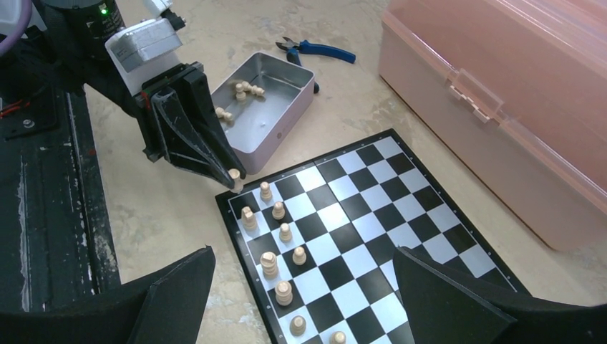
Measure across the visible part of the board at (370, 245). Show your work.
Actual span ≈ 28.2 cm
Opposite edges: (252, 293), (460, 210)
Span in pixels = sqrt((460 - 252)^2 + (293 - 210)^2) = 224 px
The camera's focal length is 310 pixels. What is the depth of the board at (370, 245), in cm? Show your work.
Depth = focal length * actual span / span in pixels = 310 * 28.2 / 224 = 39.0 cm
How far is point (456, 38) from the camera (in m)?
0.39
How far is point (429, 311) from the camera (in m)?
0.10
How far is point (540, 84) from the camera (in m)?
0.33
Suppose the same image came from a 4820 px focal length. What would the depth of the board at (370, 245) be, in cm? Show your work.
Depth = focal length * actual span / span in pixels = 4820 * 28.2 / 224 = 606.8 cm
